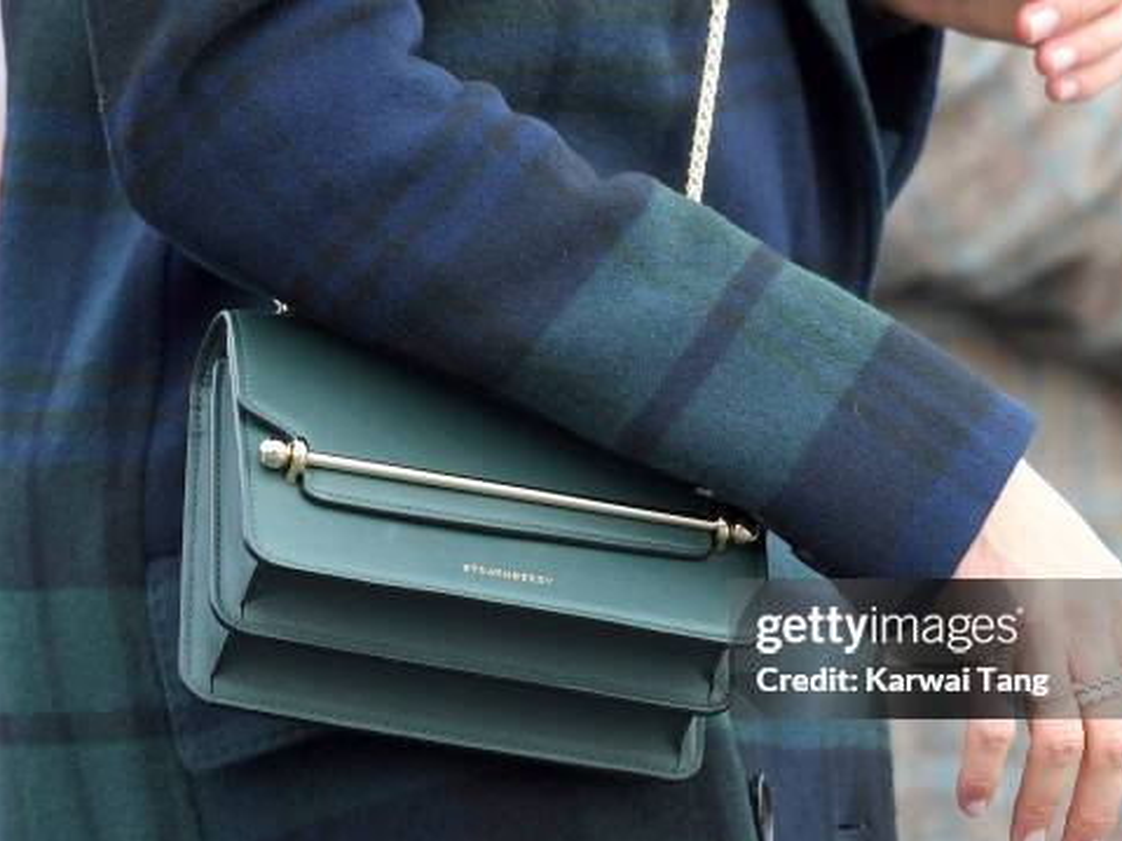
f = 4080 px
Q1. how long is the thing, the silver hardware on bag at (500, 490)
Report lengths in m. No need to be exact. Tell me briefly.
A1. Best guess, 0.2 metres.

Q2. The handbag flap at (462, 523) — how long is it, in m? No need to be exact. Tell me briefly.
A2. My estimate is 0.2 metres.

